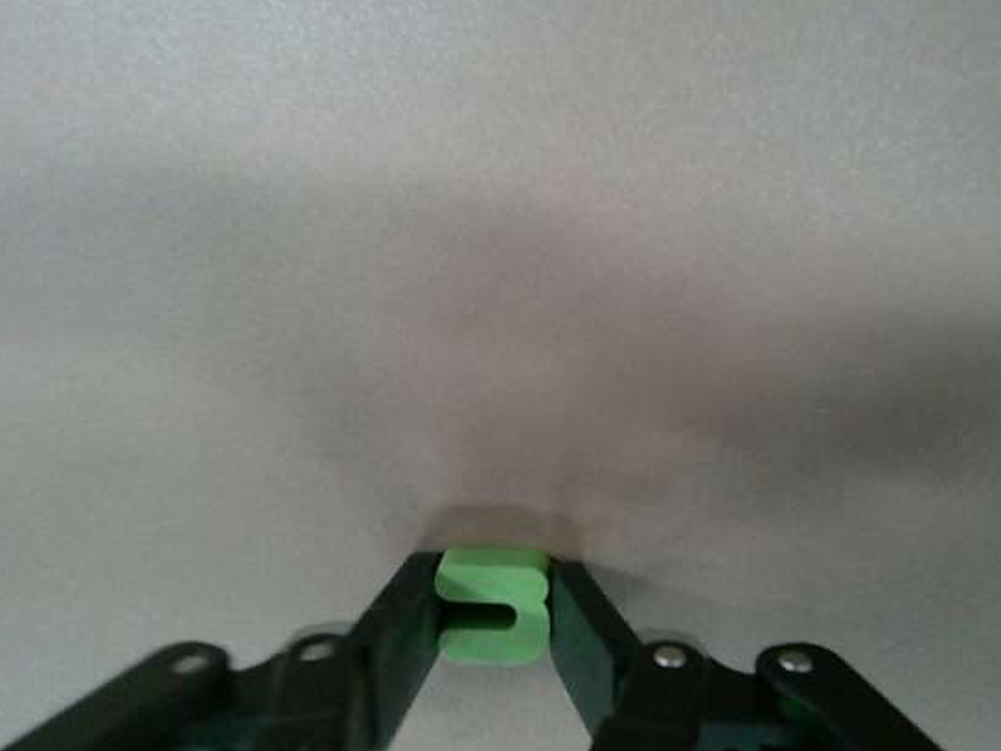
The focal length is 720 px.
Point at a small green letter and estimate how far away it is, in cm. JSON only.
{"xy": [492, 588], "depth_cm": 14.4}
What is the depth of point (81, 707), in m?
0.102
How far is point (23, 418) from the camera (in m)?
0.153
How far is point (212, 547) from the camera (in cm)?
15.6
